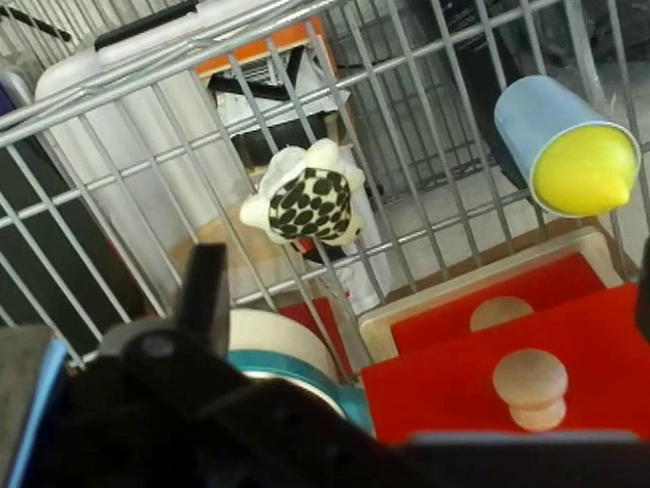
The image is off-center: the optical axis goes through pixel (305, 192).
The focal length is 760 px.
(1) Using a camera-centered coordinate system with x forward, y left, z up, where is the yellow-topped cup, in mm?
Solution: (322, -117, 16)
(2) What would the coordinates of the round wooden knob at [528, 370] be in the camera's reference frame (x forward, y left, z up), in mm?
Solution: (255, -77, -62)
